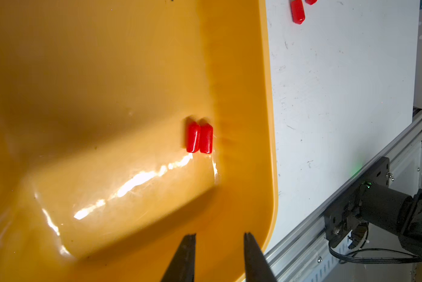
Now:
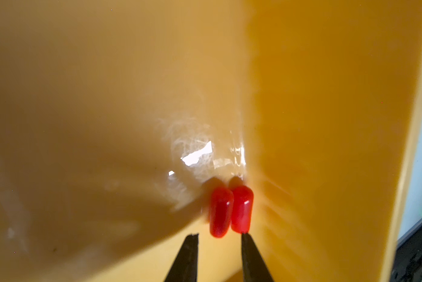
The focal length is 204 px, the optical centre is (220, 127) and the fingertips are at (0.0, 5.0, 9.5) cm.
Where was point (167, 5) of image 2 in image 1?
[159, 14]
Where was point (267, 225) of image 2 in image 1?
[224, 150]
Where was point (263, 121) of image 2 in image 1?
[215, 82]
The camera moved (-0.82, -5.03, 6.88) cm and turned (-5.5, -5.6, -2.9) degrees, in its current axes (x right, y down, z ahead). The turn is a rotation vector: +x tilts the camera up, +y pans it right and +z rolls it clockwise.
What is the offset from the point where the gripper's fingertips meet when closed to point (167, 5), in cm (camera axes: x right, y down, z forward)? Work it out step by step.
Same point in image 1: (159, 14)
Lens distortion: small, but non-square pixels can throw off triangulation
Depth by eye ≈ 7.5 cm
Right of the camera ≈ -1.9 cm
Down from the camera ≈ -4.2 cm
From the fingertips = (right, down, depth) − fingertips = (-1.9, -4.2, 7.5) − (0.0, 5.0, 9.5) = (-1.9, -9.2, -2.0) cm
If I closed now, would that point be between the fingertips? no
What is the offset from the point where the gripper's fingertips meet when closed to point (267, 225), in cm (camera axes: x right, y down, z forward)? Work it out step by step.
Same point in image 1: (224, 150)
Lens distortion: small
Corrected for the turn = (224, 150) rotated by (5.5, 5.6, 2.9) degrees = (243, 131)
Disparity in y = 131 − 225 = -94 px
Pixels from centre = 131 − 127 = 4 px
Depth = (focal length × move down − pixels from centre × move ahead) ÷ disparity = (204 × (-5.03) − 4 × 6.88) ÷ (-94) = (-1026.12 − 27.52) ÷ (-94) = -1053.64 ÷ (-94) = 11.2 cm
Right of the camera ≈ 2.6 cm
Down from the camera ≈ 5.1 cm
From the fingertips = (right, down, depth) − fingertips = (2.6, 5.1, 11.2) − (0.0, 5.0, 9.5) = (2.6, 0.1, 1.7) cm
If I closed now, would that point be between the fingertips? no
